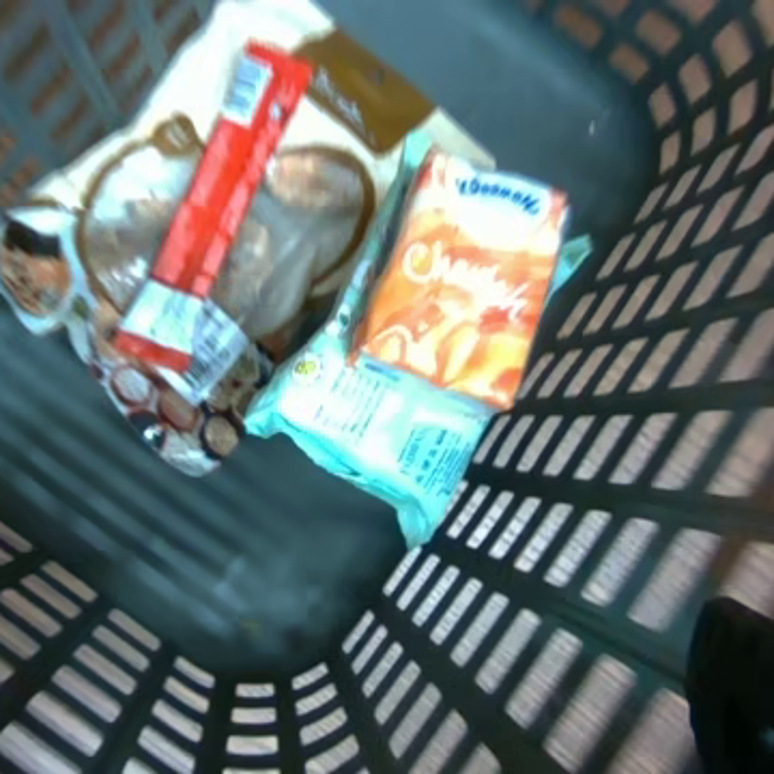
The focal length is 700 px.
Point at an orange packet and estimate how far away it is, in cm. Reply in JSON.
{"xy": [452, 314], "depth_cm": 21.6}
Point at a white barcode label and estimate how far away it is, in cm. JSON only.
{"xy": [252, 76], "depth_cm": 31.7}
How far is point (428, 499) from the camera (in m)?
0.234
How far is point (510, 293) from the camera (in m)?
0.219
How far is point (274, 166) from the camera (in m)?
0.327
